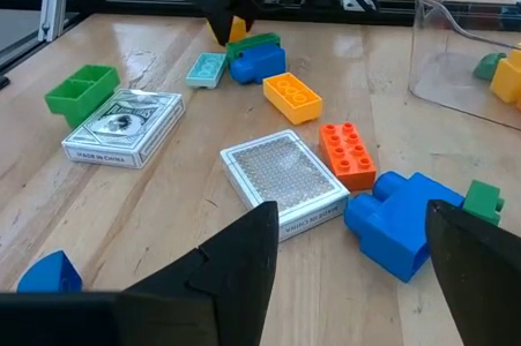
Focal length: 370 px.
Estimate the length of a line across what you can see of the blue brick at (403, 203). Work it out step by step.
Real size ≈ 7.0 cm
Edge pixels: (369, 258), (423, 174)
Apparent size = sqrt((423 - 369)^2 + (258 - 174)^2) = 100 px
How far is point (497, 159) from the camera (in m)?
0.332
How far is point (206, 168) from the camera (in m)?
0.312
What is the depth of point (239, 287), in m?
0.069
